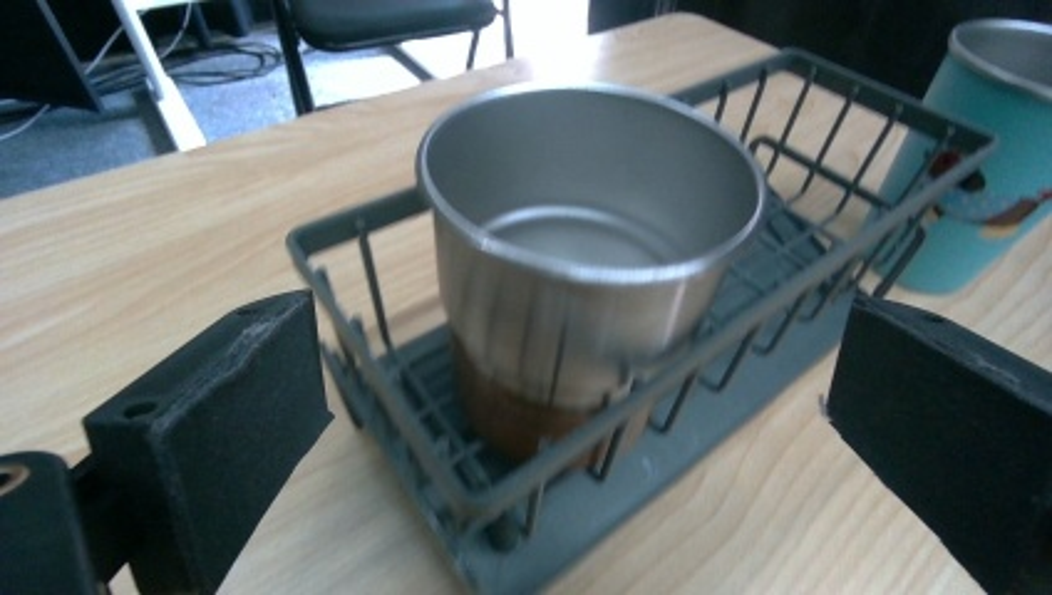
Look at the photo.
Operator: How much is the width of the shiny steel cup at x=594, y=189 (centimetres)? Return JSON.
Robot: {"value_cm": 7.3}
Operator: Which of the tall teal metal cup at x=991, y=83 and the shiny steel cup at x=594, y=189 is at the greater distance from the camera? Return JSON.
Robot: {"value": "tall teal metal cup"}
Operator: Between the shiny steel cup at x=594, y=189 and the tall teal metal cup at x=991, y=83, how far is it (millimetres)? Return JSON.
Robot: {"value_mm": 179}
